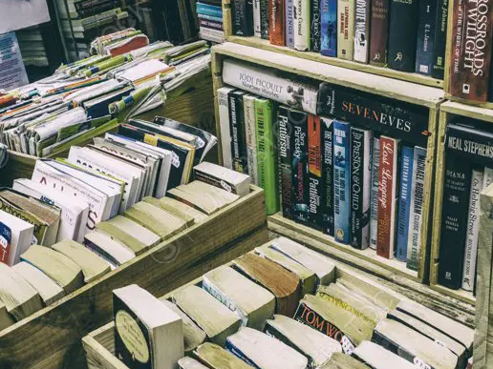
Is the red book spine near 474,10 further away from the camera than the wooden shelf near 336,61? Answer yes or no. no
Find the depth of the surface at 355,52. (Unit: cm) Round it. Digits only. 126
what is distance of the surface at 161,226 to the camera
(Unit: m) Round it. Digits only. 1.18
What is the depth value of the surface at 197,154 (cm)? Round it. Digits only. 130
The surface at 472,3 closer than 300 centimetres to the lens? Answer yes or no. yes
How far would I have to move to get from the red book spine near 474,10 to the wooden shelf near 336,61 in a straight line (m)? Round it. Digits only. 0.28
